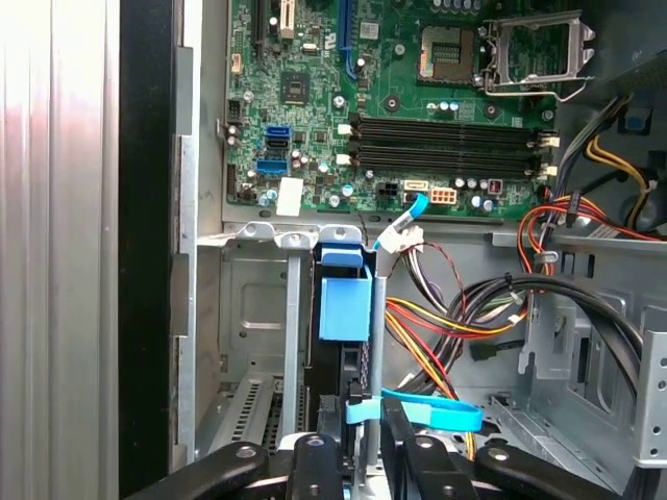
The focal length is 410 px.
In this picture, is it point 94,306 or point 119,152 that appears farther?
point 94,306

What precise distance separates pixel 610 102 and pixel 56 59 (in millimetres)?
411

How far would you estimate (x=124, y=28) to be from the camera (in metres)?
0.141

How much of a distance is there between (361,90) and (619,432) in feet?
0.898

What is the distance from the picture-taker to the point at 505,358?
33.7 centimetres

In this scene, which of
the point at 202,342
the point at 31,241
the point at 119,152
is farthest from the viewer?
the point at 31,241

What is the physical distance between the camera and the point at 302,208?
1.005 feet

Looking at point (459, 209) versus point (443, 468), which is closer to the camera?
point (443, 468)

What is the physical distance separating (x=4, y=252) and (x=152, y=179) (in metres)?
0.254

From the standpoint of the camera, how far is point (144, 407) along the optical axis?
0.153 m

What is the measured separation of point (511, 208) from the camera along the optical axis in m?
0.312

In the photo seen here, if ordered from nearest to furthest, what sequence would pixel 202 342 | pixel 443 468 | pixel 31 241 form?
pixel 443 468
pixel 202 342
pixel 31 241

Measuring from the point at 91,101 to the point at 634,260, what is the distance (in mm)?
381

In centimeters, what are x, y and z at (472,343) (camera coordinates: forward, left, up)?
(33.5, -11.3, -7.1)

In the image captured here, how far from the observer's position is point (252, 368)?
325mm

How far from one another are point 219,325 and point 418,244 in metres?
0.163

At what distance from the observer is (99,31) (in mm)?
306

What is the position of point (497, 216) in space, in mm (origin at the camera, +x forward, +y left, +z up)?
(312, -125, 30)

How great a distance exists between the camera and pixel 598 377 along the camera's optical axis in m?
0.313

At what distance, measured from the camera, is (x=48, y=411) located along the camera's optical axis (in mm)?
326

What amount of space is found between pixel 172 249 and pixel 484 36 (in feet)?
0.894

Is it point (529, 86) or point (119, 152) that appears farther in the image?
point (529, 86)

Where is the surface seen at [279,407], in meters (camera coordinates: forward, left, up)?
(0.278, 0.036, -0.103)
